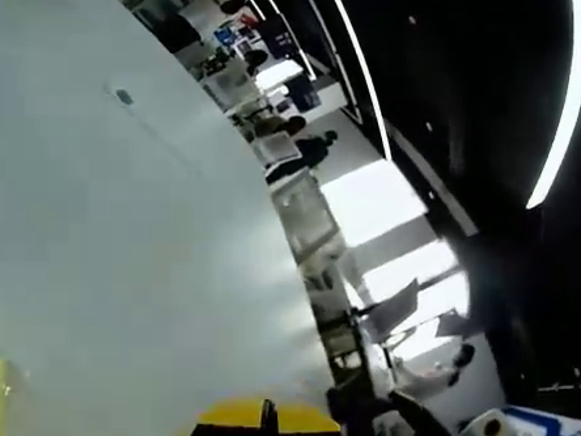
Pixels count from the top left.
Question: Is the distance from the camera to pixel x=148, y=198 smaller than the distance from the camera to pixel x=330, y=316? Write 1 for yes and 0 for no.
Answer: 1

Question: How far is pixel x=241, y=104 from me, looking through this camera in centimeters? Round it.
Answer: 252

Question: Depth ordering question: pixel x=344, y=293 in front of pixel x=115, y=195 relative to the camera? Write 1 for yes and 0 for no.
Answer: 0

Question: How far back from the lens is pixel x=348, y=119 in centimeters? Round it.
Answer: 637

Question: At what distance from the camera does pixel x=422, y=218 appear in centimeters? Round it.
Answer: 474

